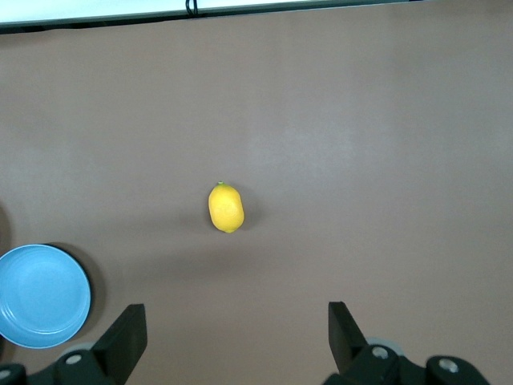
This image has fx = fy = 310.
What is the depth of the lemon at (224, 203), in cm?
55.9
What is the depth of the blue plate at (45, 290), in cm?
59.3
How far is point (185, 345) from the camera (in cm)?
60.1
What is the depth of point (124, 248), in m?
0.593
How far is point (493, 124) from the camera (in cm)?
57.3
